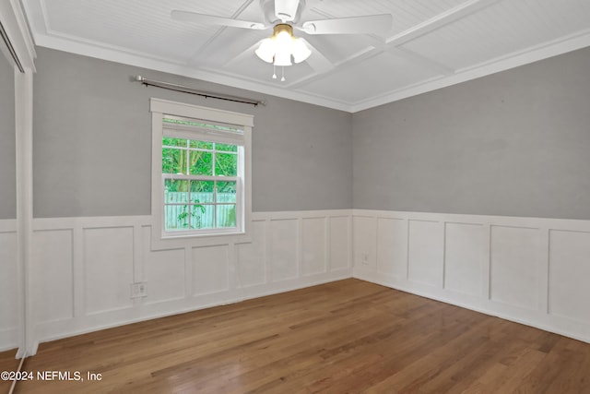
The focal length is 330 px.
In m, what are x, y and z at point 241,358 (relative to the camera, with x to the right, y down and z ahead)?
(-0.40, 1.20, 2.47)

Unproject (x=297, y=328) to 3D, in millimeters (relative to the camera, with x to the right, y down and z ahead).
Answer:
(21, 1202, 3016)

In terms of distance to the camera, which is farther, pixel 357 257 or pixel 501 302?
pixel 357 257

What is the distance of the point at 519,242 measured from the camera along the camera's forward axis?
3207 millimetres

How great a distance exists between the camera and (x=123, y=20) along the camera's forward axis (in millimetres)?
2574

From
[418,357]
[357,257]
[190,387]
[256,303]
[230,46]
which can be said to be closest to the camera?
[190,387]

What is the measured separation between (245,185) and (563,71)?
3.26m

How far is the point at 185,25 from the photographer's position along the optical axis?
264cm

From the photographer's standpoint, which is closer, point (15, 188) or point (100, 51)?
point (15, 188)

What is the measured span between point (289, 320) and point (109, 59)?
2.98m

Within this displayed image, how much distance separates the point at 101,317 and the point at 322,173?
303cm

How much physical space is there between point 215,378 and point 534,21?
352cm

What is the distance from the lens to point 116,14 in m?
2.48

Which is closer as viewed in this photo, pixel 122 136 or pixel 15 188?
pixel 15 188

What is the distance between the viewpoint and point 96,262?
2.99 metres

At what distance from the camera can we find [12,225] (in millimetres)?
2373

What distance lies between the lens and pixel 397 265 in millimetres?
4305

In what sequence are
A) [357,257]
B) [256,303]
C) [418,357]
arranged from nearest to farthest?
[418,357] < [256,303] < [357,257]

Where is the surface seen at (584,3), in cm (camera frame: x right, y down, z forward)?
(203, -136, 232)

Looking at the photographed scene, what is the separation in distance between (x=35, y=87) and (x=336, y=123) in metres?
3.43

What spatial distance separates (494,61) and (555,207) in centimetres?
152

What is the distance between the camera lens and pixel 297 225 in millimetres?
4328

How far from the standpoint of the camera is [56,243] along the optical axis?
111 inches
